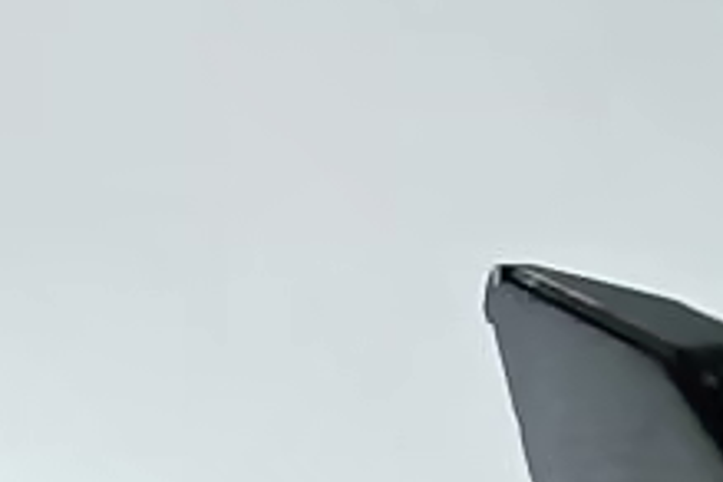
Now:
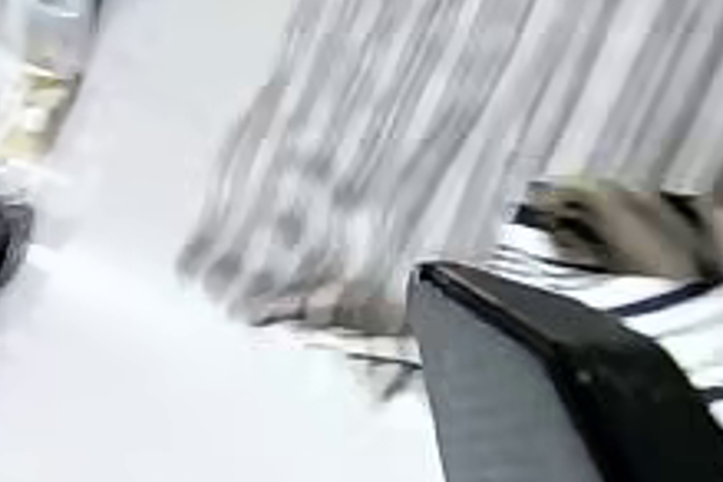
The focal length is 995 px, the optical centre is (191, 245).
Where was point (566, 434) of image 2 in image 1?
on the gripper
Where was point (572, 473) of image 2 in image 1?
on the gripper
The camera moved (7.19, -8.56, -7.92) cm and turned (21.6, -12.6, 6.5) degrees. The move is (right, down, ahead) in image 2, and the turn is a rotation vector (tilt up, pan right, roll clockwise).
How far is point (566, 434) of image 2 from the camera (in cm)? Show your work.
Match in image 1: it moves with the camera, so can't triangulate
Estimated depth ≈ 6.9 cm
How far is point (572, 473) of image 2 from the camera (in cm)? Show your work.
Match in image 1: it moves with the camera, so can't triangulate
Estimated depth ≈ 6.8 cm
